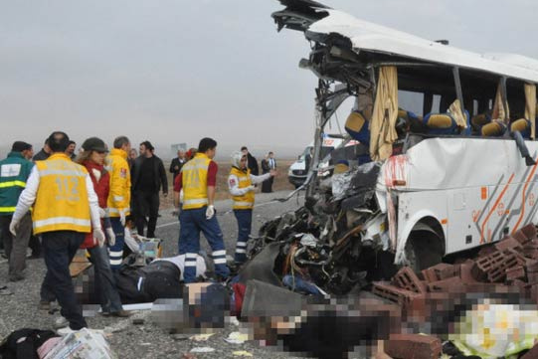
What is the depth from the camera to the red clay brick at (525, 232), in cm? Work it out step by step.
Edge pixels: (515, 239), (535, 226)
Physical size across the view ≈ 32.9 cm
Size in the image = √((535 - 515)² + (239 - 226)²) = 24 px
Focal length ≈ 600 px
Depth = focal length × physical size / size in the image = 600 × 32.9 / 24 = 822.5 cm
